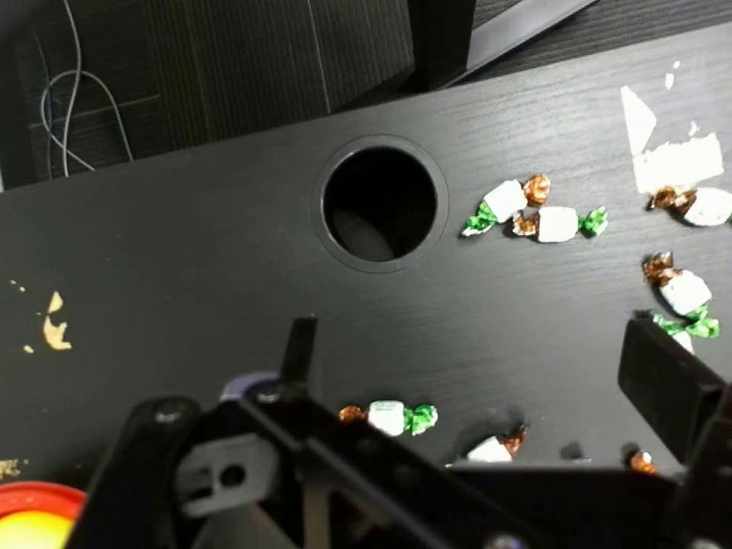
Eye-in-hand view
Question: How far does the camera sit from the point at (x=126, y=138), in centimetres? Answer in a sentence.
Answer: In this image, the depth of the point at (x=126, y=138) is roughly 117.5 centimetres.

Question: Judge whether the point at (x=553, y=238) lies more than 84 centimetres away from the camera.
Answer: nope

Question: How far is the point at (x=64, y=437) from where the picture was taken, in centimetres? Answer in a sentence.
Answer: The point at (x=64, y=437) lies at roughly 38.7 centimetres from the camera.

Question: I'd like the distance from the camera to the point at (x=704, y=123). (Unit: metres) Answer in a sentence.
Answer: The estimated depth of the point at (x=704, y=123) from the camera is 0.340 metres.

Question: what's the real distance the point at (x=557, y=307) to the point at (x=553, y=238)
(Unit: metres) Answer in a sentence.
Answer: A straight line from the point at (x=557, y=307) to the point at (x=553, y=238) would be 0.044 metres long.

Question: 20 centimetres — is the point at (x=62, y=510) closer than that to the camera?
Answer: nope

